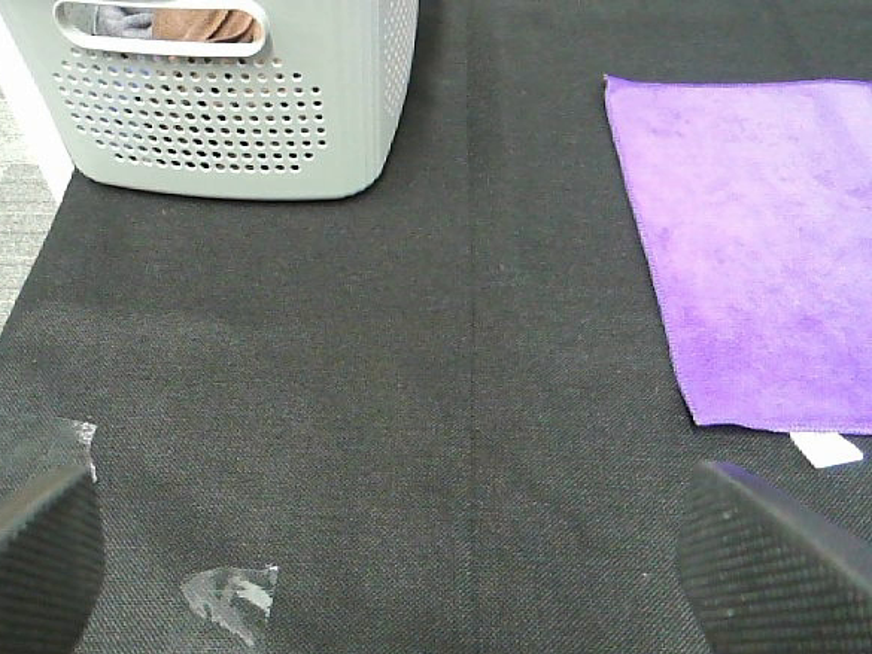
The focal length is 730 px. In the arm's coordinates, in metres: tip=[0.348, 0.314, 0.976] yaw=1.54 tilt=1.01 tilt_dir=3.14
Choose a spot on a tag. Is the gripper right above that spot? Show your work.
Tag: pixel (828, 446)
Where the gripper would land: below the image
Offset right in the image ~ 0.214 m
Offset up in the image ~ 0.130 m
Image right, in the arm's axes = (cos(yaw), sin(yaw)) = (cos(1.54), sin(1.54)) = (0.031, 1.000)
Image up, in the arm's axes = (-sin(yaw), cos(yaw)) = (-1.000, 0.031)
Move = offset right * image right + offset up * image up = 0.214 * (0.031, 1.000) + 0.130 * (-1.000, 0.031) = (-0.123, 0.218) m
Goal = tip + move = (0.348, 0.314) + (-0.123, 0.218) = (0.225, 0.532) m
Distance to move = sqrt((-0.123)**2 + 0.218**2) = 0.250 m
Lined up (within 0.02 m)? 0.250 >= 0.02, so no
